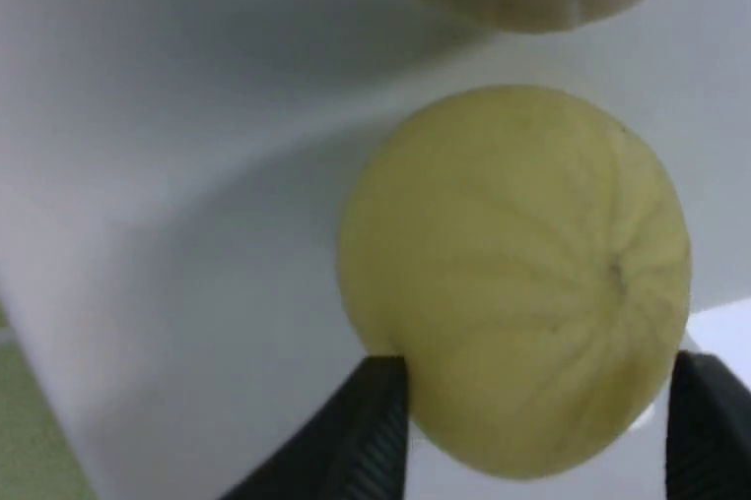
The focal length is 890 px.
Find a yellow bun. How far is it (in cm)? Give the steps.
Position in the image: (513, 252)
Edges: (416, 112), (628, 425)
Size in the image = sqrt((628 - 416)^2 + (425 - 112)^2) = 378 px
True size: about 5.0 cm
Distance from the camera = focal length * true size / size in the image = 890 * 5.0 / 378 = 11.8 cm
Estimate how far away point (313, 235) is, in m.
0.145
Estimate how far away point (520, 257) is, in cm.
10.9
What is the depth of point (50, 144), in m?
0.133
